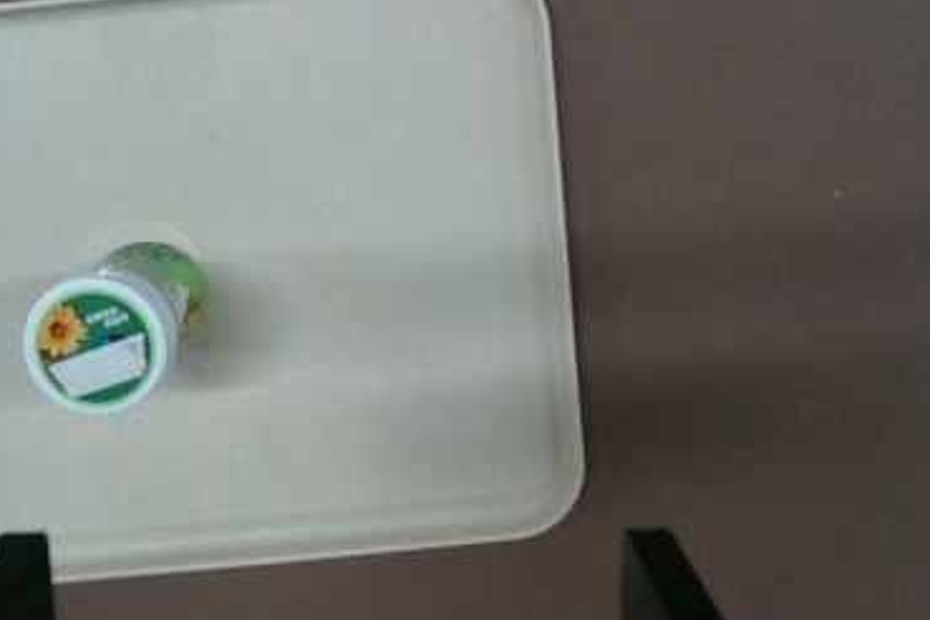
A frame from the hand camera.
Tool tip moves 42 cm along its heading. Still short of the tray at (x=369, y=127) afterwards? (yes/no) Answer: No.
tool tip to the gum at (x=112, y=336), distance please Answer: 21.1 cm.
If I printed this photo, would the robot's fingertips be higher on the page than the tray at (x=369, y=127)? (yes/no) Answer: No.
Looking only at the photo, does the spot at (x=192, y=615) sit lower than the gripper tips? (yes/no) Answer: Yes.
